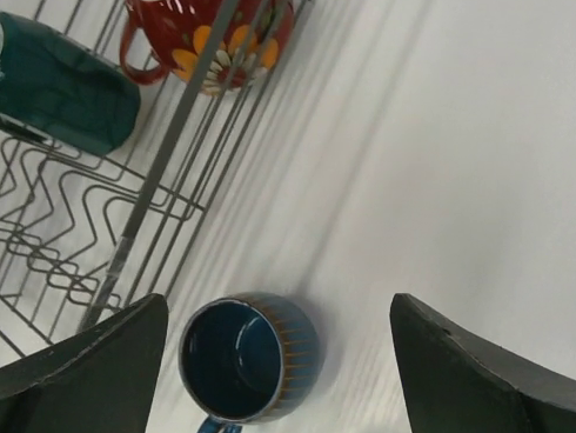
Q: Of the small dark-blue handled cup near [248, 357] and the surface at [163, 284], which one is farther from the camera? Reply in plain English.
A: It would be the surface at [163, 284].
Q: Of the surface at [38, 186] and the surface at [364, 77], which one is farther from the camera? Reply in plain English.
A: It would be the surface at [38, 186].
Q: Of the surface at [193, 242] and the surface at [18, 233], which one is farther from the camera? Reply in plain English.
A: It would be the surface at [18, 233].
Q: Compute the depth of the surface at [289, 72] in camera coordinates. I need it in mm. Reply in plain English.
A: 373 mm from the camera.
